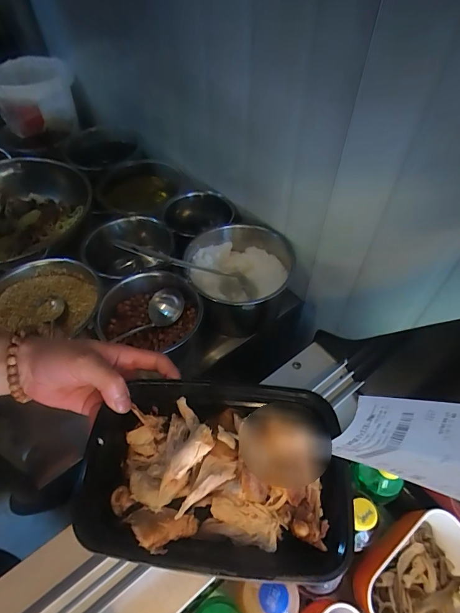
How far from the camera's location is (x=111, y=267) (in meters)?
0.677

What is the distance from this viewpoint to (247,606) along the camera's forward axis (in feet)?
1.223

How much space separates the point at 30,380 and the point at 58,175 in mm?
626

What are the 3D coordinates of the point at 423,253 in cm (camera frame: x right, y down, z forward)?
(24.8, -6.7, 46.7)

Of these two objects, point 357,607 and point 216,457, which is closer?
point 216,457

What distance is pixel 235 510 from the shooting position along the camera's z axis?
28.9cm

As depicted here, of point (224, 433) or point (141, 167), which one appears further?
point (141, 167)

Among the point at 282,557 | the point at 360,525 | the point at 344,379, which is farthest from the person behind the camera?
the point at 344,379

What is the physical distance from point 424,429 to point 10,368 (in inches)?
13.24

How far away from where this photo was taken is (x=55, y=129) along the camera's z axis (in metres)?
0.969

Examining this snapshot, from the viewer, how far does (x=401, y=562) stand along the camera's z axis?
0.459 metres

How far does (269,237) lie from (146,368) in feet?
1.225

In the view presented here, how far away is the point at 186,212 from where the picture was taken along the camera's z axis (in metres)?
0.766

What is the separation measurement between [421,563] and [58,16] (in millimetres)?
1287

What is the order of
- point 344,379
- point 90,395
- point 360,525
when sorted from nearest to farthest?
point 90,395
point 360,525
point 344,379

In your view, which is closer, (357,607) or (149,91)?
(357,607)

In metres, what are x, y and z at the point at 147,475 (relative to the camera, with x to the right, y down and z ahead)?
(-0.070, 0.143, 0.308)

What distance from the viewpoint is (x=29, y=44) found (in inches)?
39.98

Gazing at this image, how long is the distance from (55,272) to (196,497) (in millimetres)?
470

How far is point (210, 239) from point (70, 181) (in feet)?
1.327

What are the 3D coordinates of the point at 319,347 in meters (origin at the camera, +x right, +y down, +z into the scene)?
(0.119, 0.054, 0.485)

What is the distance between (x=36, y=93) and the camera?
919 millimetres

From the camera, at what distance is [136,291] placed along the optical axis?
60.1cm
